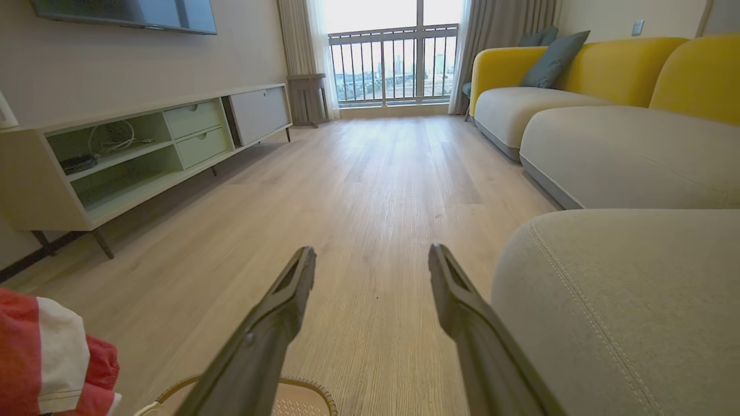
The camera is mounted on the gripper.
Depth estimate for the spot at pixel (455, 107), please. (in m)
3.617m.
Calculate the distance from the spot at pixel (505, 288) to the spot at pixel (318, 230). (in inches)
33.6in.
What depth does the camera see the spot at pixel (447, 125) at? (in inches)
117.7in.
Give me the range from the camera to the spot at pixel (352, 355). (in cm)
67.0cm.
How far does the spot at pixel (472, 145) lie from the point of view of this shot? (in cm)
224.4cm.
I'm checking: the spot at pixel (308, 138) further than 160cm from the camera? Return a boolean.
True
